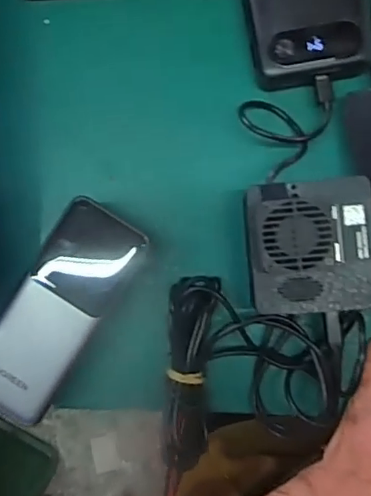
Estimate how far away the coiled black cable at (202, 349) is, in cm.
33.1
